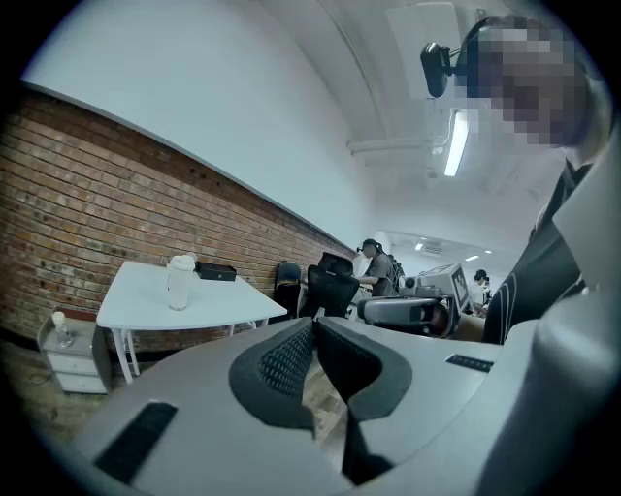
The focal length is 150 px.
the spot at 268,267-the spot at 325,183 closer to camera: spot at 268,267
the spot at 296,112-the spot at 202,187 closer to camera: spot at 202,187
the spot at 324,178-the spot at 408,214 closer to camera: spot at 324,178
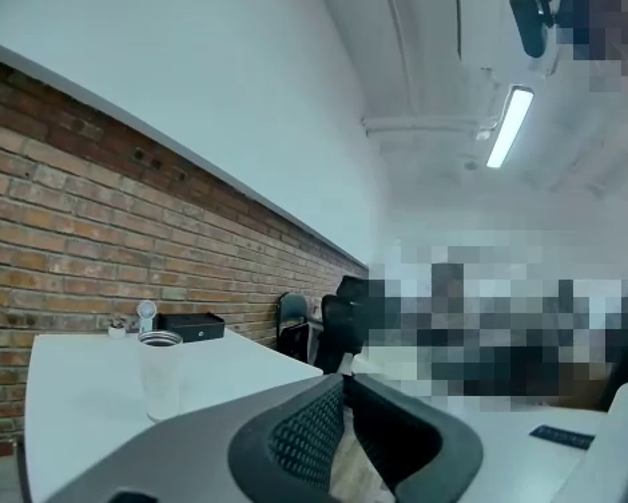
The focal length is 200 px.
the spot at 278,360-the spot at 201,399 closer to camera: spot at 201,399
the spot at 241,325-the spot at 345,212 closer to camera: spot at 241,325
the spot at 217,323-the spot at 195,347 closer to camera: spot at 195,347
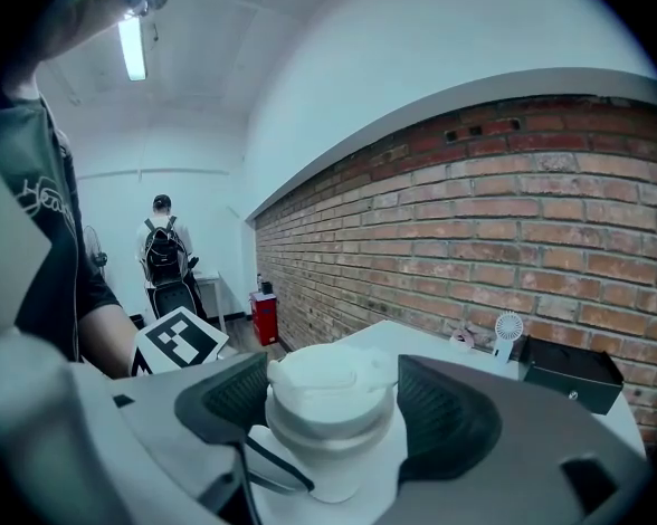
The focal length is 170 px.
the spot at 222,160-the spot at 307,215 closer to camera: spot at 307,215
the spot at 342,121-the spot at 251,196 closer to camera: spot at 342,121
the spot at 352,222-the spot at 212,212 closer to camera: spot at 352,222
